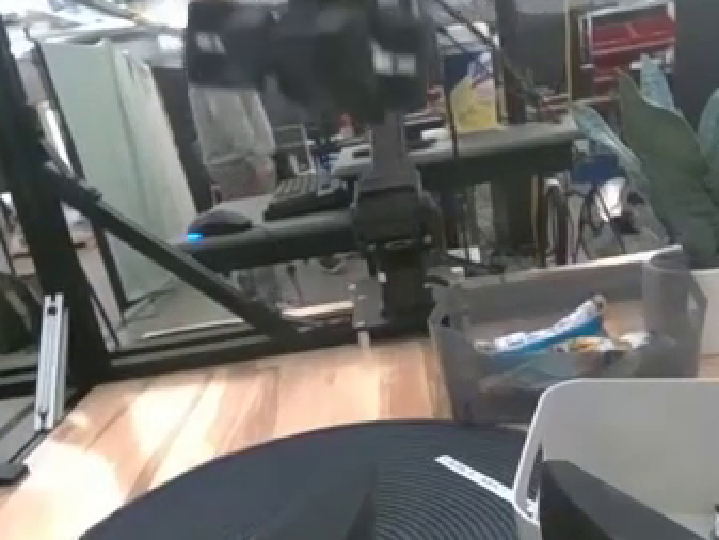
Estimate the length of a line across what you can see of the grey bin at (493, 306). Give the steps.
Physical size ≈ 18.9 cm
Edges: (437, 358), (703, 321)
Apparent size = sqrt((703 - 437)^2 + (358 - 321)^2) = 269 px
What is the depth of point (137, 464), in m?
0.571
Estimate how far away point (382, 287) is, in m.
0.766
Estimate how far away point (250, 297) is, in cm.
75.6
